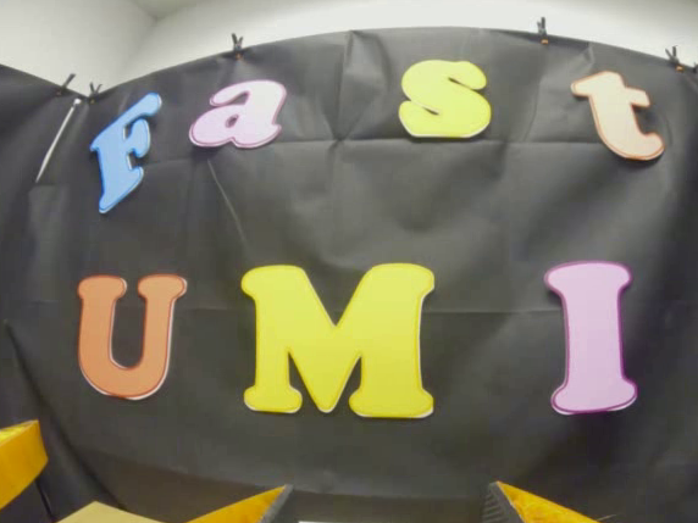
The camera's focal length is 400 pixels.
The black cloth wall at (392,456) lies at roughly 582 millimeters from the camera.
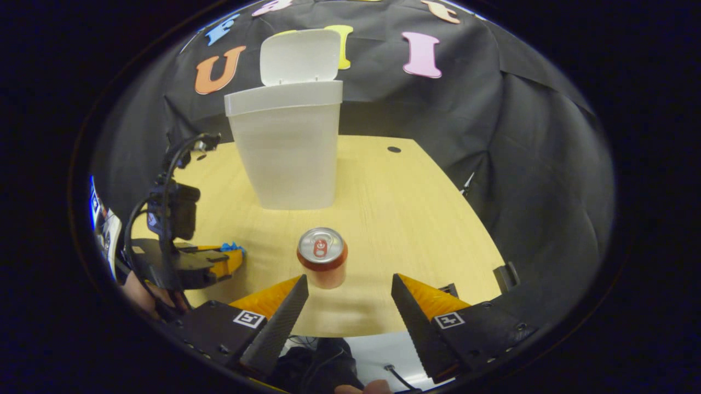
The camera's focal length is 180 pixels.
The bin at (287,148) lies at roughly 267 millimeters from the camera.
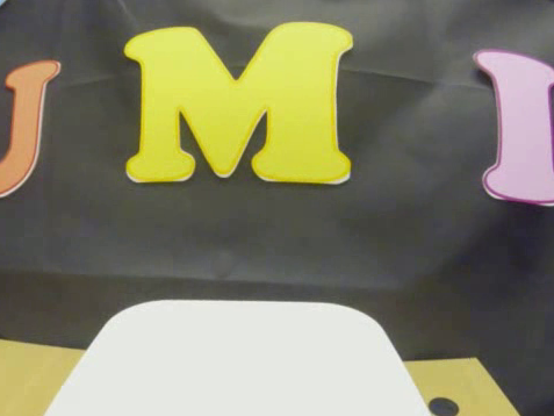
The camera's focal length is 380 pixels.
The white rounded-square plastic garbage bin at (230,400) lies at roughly 175 millimeters from the camera.
